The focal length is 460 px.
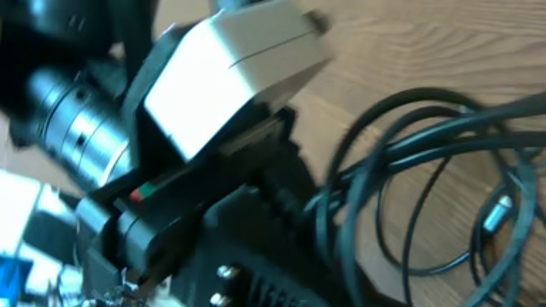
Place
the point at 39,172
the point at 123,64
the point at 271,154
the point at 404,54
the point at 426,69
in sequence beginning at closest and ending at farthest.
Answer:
the point at 271,154
the point at 123,64
the point at 426,69
the point at 404,54
the point at 39,172

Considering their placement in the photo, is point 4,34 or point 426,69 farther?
point 426,69

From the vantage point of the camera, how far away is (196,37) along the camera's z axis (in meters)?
0.12

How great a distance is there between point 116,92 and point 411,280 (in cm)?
28.7

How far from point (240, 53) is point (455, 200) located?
29.8cm

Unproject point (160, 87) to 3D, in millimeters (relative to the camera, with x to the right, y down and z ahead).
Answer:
(-31, -18, 135)

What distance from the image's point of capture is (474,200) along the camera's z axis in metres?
0.35

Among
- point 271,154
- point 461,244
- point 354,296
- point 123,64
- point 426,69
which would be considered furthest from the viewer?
point 426,69

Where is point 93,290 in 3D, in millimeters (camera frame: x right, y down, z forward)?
(-63, 48, 171)

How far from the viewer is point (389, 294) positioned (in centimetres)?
39.4

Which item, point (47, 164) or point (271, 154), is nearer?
point (271, 154)

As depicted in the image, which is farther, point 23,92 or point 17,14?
point 23,92

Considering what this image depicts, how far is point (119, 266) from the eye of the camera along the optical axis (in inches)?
6.20

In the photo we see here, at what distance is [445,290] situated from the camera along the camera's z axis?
0.34 m

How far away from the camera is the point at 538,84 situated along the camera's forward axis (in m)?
0.33

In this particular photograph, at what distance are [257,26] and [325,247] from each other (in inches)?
3.24

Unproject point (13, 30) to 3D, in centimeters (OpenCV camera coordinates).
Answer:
(-10.1, -4.8, 19.5)

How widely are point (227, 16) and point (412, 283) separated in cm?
32.0

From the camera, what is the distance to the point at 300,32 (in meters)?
0.13

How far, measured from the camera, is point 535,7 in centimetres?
35.4

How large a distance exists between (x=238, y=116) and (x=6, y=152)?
2.861 feet

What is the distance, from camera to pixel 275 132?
0.20 metres

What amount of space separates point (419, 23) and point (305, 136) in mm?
224
